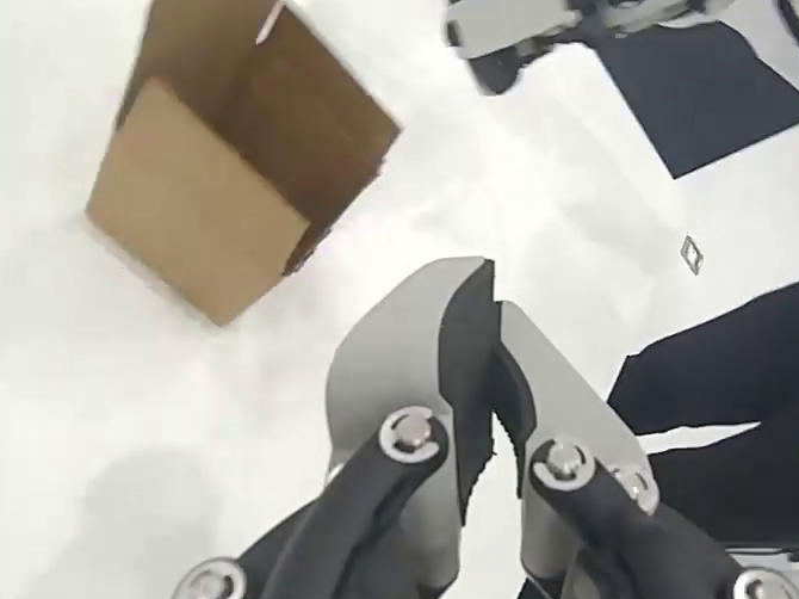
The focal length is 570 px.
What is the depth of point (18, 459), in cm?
22.2
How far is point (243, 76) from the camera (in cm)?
25.6
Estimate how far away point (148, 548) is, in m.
0.24
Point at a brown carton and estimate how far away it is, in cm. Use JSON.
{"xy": [233, 180], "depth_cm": 20.2}
